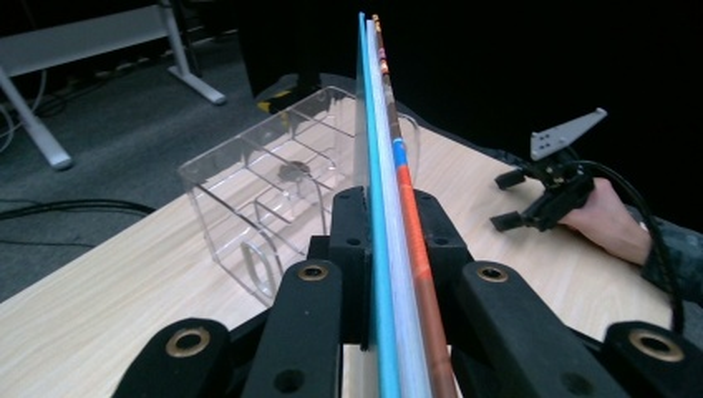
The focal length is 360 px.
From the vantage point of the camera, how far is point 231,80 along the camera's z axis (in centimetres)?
207.5

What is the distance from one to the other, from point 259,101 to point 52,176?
957mm

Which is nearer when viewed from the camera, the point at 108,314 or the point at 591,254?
the point at 108,314

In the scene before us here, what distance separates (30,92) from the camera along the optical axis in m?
1.735

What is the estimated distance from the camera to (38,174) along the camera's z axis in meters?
1.450

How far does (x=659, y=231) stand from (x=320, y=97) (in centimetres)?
43.1

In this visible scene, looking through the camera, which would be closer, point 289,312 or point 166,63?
point 289,312

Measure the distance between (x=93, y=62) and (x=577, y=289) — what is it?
243.9cm

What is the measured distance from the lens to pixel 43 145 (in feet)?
4.935

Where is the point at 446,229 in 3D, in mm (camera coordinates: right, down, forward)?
(22, 7, 84)

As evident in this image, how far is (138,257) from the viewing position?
1.469 feet

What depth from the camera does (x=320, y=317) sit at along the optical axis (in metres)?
0.059

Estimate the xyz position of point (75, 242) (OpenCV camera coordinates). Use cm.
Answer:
(-95.0, 15.1, 122.7)

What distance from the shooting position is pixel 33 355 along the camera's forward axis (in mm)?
360

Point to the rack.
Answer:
[274, 191]

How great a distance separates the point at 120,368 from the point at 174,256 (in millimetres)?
137

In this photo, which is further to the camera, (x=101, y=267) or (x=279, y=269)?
(x=101, y=267)

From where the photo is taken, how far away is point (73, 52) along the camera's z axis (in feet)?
5.368
